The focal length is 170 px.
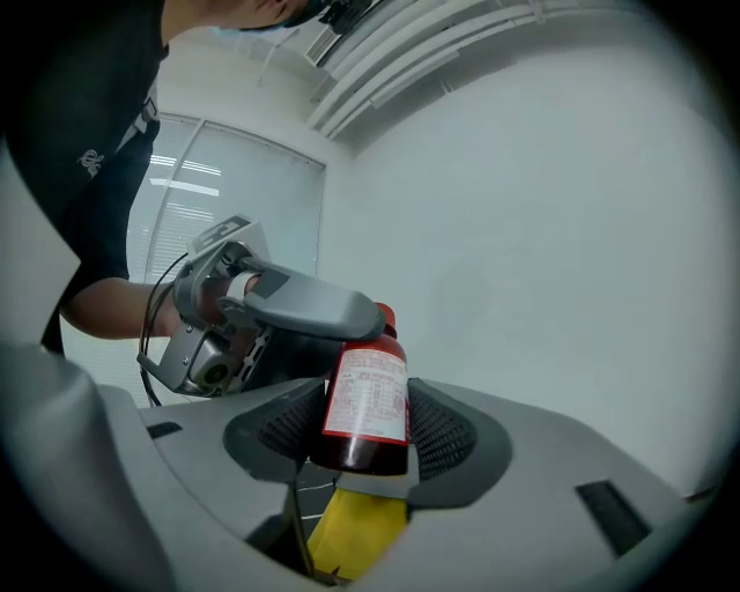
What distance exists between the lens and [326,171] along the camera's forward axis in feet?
4.537

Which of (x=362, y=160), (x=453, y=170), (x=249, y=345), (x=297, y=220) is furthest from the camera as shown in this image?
(x=362, y=160)

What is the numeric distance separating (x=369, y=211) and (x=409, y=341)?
1.018 m

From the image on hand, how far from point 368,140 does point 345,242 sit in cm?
108.5

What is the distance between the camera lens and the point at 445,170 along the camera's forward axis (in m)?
0.855

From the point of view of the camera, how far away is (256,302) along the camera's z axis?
0.297 feet

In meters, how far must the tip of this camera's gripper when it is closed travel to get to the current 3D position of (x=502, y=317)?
0.798

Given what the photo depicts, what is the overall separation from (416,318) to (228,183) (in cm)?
152.3

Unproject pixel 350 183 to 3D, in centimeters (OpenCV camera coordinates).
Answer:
(-18.8, -107.4, 152.7)

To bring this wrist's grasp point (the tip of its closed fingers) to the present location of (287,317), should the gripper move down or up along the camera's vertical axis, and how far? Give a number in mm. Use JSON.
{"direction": "up", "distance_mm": 41}

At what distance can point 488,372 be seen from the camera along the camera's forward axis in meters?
0.666

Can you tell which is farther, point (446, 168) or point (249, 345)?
point (446, 168)

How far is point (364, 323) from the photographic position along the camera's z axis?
0.290 feet

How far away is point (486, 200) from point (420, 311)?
2.189ft

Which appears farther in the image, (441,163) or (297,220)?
(297,220)

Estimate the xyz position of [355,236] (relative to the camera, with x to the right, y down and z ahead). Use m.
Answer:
(-0.122, -0.476, 1.405)

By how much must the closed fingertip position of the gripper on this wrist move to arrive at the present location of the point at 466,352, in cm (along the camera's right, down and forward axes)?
(46.4, 22.4, 64.1)

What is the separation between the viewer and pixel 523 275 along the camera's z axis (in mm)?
596

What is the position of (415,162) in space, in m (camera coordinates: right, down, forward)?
(0.309, -0.897, 1.009)

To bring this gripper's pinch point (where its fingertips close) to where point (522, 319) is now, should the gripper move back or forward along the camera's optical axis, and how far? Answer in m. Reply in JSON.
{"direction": "forward", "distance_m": 0.486}

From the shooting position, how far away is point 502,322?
0.650 m

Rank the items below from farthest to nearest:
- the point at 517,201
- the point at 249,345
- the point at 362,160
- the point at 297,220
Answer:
the point at 362,160 > the point at 297,220 > the point at 517,201 > the point at 249,345

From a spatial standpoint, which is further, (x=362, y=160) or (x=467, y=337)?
(x=362, y=160)

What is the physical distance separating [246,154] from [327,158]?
730mm

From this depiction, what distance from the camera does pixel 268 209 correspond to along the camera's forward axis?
108.8 centimetres

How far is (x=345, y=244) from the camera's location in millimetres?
1494

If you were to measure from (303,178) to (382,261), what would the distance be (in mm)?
988
